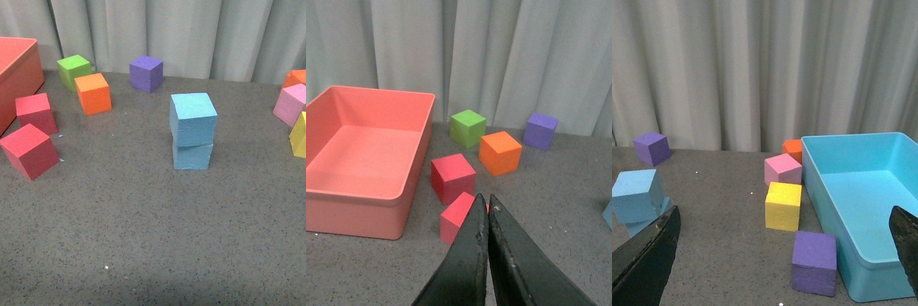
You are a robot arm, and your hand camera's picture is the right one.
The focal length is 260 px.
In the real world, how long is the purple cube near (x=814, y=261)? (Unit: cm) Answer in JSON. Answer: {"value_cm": 8.2}
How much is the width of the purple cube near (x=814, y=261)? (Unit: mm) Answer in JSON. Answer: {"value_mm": 57}
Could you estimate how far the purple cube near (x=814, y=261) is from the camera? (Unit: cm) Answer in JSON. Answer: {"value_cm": 33.7}
